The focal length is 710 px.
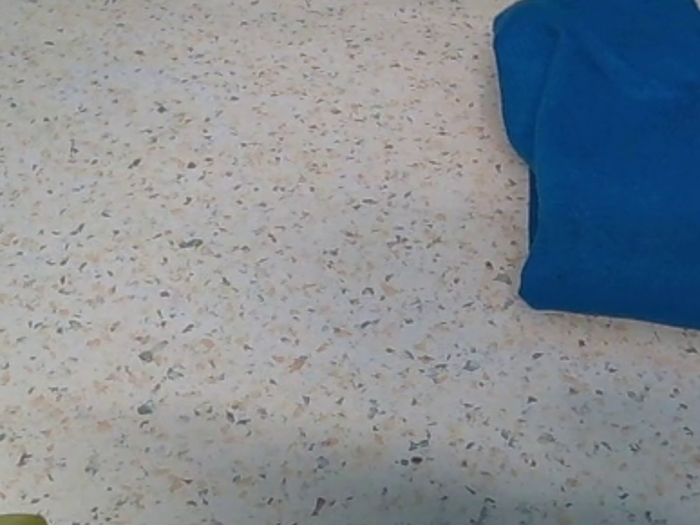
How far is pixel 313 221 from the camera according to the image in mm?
240

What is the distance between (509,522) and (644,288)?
0.256 feet

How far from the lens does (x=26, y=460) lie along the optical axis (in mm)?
184

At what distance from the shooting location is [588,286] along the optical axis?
202mm

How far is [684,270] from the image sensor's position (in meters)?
0.20

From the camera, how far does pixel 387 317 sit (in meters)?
0.21

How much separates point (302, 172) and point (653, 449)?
147 mm

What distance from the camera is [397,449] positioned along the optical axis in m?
0.18

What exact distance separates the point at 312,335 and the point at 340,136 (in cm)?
9.1

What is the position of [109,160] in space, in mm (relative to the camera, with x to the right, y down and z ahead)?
(-86, -36, 261)

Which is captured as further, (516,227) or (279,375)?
(516,227)

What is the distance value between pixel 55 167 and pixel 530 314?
0.567 ft

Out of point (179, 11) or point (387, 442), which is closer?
point (387, 442)

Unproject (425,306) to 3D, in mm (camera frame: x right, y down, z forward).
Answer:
(23, 14, 216)

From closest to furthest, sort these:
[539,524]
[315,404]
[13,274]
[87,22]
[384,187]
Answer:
1. [539,524]
2. [315,404]
3. [13,274]
4. [384,187]
5. [87,22]

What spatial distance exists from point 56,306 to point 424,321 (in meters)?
0.11

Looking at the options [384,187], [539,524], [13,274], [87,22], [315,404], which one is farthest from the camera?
[87,22]

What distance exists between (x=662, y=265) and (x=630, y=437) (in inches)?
1.98

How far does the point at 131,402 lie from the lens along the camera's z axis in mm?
195

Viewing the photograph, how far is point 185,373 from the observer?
0.20 m

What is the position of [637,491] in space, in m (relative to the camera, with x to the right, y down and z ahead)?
(0.074, 0.059, 0.176)

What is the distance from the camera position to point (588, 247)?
0.20 meters

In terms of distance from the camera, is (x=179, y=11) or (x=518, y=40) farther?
(x=179, y=11)
